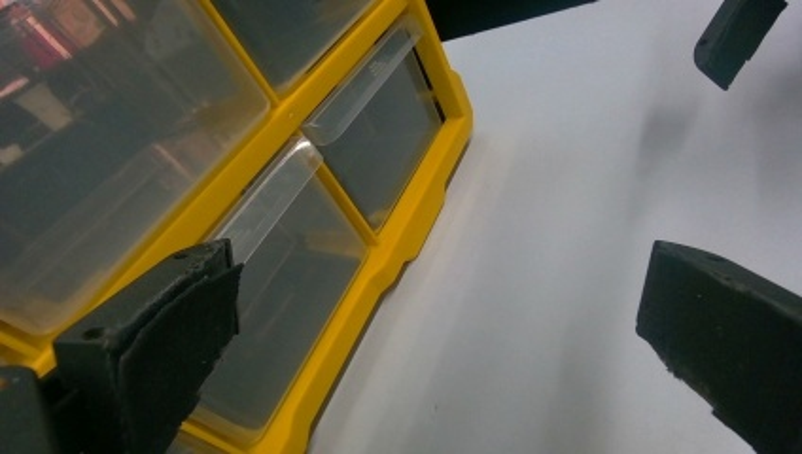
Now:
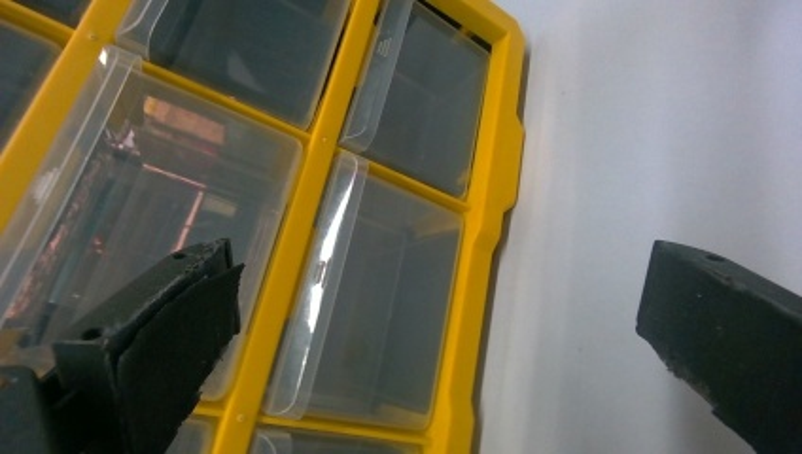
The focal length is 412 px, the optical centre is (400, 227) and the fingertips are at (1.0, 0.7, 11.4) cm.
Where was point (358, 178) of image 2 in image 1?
[306, 168]
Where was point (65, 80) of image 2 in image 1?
out of view
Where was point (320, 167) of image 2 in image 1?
[277, 137]
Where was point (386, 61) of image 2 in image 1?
[373, 80]
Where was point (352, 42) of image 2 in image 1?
[352, 46]
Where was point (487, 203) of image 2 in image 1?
[396, 246]
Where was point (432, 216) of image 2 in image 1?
[337, 235]
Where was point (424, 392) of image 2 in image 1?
[264, 408]
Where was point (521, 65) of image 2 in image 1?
[462, 147]
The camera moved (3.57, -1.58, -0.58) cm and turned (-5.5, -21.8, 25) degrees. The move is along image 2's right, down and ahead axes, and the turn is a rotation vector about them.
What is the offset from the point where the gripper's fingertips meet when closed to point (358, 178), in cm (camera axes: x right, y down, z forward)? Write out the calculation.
Match in image 1: (306, 168)
Lens distortion: small
With the camera's turn undone = (306, 168) rotated by (5.5, 21.8, -25) degrees = (435, 141)
Disparity in x = 435 - 358 = 77 px
Pixels from centre = 435 - 400 = 35 px
Depth = (focal length * move right - pixels from centre * move ahead) / disparity = (412 * 3.57 - 35 * (-0.58)) / 77 = (1470.84 - (-20.3)) / 77 = 1491.14 / 77 = 19.4 cm
Right of the camera = (x - centre x) * depth / focal length = (358 - 400) * 19.4 / 412 = -2.0 cm
Down from the camera = (y - centre y) * depth / focal length = (178 - 227) * 19.4 / 412 = -2.3 cm
From the fingertips = (right, down, depth) - fingertips = (-2.0, -2.3, 19.4) - (1.0, 0.7, 11.4) = (-3.0, -3.0, 8.0) cm
If I closed now, would that point be between the fingertips? no
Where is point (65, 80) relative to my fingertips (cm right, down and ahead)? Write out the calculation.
Match in image 1: out of view, so can't triangulate
Depth by eye ≈ 15.0 cm
Right of the camera ≈ -12.4 cm
Down from the camera ≈ -5.4 cm
From the fingertips = (right, down, depth) - fingertips = (-12.4, -5.4, 15.0) - (1.0, 0.7, 11.4) = (-13.4, -6.1, 3.6) cm
If I closed now, would that point be between the fingertips? no
